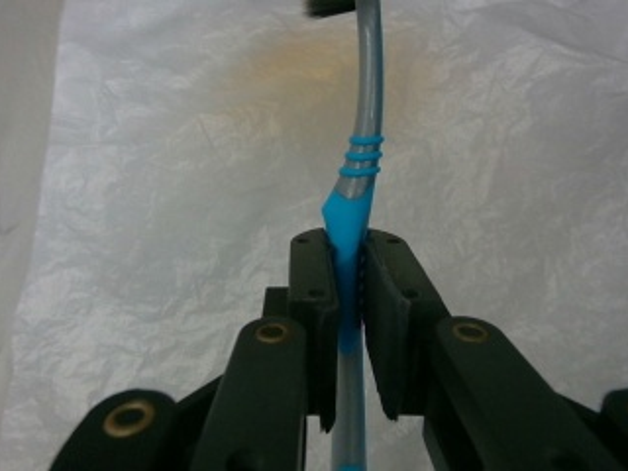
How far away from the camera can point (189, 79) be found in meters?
0.192

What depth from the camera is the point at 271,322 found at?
2.90 inches

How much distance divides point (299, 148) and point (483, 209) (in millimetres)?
84

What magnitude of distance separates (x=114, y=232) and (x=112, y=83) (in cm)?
7.0

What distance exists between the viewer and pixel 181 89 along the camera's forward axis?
0.190m

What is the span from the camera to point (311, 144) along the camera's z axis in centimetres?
18.5

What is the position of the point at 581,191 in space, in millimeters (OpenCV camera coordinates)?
(116, -19, 185)

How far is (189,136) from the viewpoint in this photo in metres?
0.183

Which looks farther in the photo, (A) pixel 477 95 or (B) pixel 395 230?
(A) pixel 477 95

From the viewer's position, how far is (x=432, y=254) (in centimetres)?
17.8

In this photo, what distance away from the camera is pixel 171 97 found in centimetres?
18.8

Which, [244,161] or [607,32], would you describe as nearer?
[244,161]

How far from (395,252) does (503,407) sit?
45mm

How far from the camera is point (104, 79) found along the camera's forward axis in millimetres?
193

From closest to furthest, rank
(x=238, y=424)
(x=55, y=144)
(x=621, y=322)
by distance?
1. (x=238, y=424)
2. (x=621, y=322)
3. (x=55, y=144)

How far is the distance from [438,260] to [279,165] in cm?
7.8

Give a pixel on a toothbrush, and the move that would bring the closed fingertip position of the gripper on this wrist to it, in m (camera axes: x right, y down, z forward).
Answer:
[356, 185], offset (0.000, -0.018, -0.023)

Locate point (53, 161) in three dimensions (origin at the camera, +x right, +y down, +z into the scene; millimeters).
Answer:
(-119, -34, 192)
